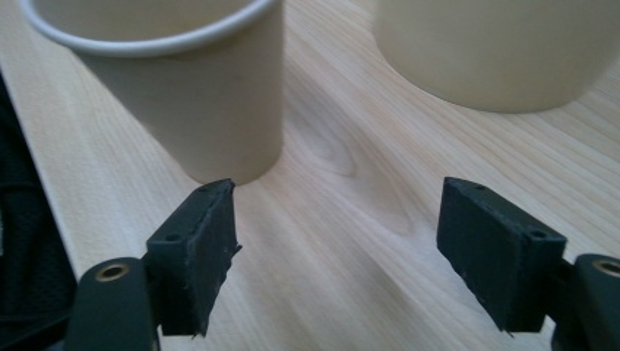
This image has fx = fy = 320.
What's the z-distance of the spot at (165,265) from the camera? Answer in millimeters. 64 millimeters
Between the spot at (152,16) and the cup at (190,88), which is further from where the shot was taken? The spot at (152,16)
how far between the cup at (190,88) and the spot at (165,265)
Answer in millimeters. 48 millimeters
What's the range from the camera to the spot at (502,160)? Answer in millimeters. 151 millimeters
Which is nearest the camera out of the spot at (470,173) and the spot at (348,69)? The spot at (470,173)
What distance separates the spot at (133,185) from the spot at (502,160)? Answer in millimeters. 174 millimeters
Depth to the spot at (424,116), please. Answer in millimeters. 166 millimeters
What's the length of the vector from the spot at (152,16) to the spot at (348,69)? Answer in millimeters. 105 millimeters
